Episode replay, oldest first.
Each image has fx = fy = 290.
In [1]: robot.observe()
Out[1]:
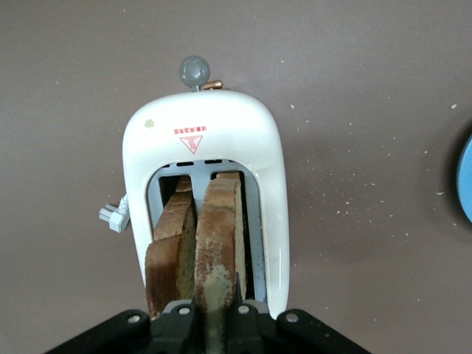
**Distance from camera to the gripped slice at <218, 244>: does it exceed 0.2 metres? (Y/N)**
N

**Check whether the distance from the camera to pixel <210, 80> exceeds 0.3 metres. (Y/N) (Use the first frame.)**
Y

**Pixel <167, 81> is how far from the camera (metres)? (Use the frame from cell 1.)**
0.359

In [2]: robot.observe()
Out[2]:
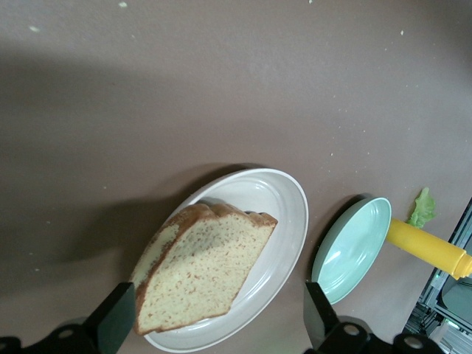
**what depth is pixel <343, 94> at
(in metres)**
0.330

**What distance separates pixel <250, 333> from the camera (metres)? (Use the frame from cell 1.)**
0.098

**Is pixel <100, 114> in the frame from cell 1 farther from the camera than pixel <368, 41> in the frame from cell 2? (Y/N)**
Y

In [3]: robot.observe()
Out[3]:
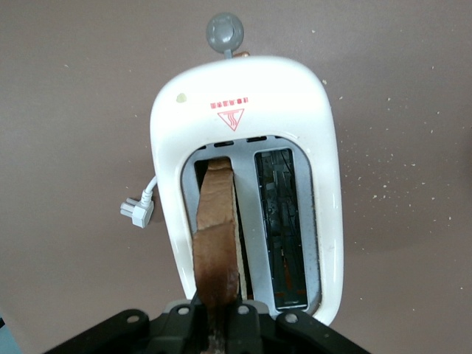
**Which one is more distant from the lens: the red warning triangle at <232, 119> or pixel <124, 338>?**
red warning triangle at <232, 119>

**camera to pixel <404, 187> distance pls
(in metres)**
0.351

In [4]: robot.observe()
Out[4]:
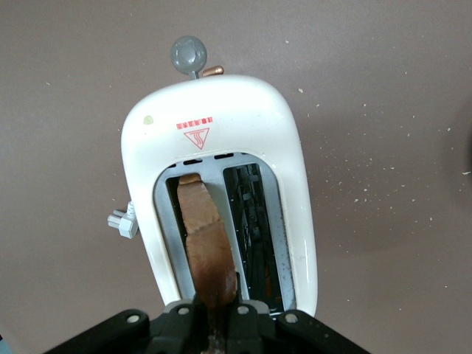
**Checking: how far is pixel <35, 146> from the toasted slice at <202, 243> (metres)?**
0.341

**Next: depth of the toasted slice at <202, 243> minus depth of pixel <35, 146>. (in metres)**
-0.226

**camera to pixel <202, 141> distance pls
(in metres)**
0.190

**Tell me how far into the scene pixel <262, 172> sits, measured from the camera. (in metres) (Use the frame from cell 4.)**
0.197

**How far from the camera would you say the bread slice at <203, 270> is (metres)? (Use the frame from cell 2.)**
0.236

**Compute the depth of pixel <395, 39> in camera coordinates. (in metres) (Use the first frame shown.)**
0.333

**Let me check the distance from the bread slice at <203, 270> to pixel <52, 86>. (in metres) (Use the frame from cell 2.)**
0.167

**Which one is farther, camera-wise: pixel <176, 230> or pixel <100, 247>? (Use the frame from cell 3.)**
pixel <100, 247>

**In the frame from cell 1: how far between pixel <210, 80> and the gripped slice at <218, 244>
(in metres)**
0.273

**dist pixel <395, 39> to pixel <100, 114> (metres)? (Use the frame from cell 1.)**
0.376

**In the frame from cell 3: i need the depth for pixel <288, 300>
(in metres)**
0.225

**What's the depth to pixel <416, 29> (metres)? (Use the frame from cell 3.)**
0.304

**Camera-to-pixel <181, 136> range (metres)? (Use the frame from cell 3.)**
0.184

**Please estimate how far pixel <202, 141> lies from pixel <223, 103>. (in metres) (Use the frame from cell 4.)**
0.028

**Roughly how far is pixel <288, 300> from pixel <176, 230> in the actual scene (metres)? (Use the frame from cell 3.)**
0.104

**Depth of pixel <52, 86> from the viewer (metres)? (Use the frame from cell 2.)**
0.158

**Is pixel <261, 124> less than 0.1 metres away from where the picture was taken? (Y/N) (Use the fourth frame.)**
N

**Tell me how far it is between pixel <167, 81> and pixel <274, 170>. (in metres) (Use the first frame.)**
0.218

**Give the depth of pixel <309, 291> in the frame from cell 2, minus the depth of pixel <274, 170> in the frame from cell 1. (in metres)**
-0.079

